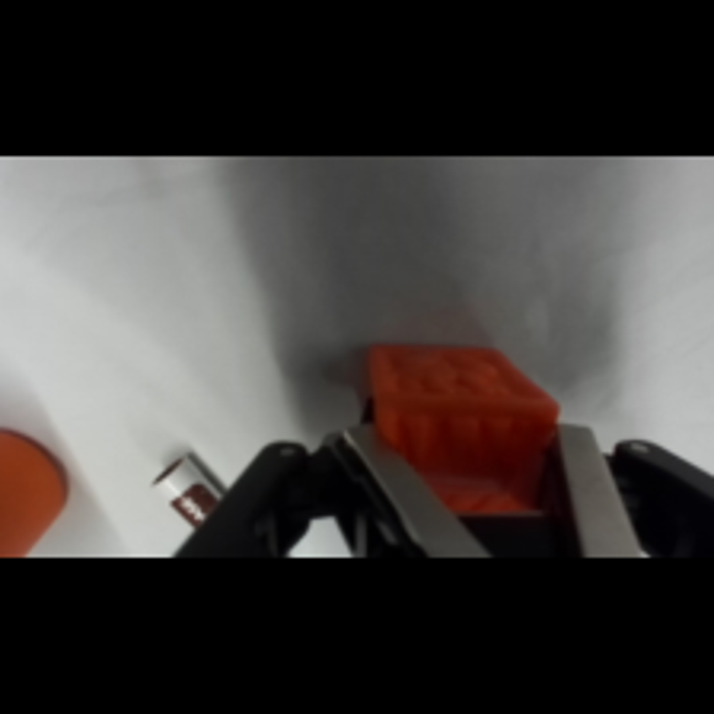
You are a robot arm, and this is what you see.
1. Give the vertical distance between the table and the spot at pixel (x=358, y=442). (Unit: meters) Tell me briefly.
Its height is 0.060 meters.
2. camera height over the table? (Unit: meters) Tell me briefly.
It's 0.154 meters up.
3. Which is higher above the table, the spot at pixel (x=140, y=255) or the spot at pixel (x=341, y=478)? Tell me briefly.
It's the spot at pixel (x=341, y=478).
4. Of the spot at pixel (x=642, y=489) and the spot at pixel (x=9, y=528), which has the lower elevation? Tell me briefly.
It's the spot at pixel (x=9, y=528).
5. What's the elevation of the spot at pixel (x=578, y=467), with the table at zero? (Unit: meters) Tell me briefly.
Its height is 0.071 meters.
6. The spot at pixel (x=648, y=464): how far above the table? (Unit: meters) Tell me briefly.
Its height is 0.063 meters.
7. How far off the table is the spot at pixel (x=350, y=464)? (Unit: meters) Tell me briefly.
It's 0.064 meters up.
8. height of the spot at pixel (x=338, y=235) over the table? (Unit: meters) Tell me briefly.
It's 0.000 meters up.
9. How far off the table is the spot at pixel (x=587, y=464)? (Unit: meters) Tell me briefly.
It's 0.070 meters up.
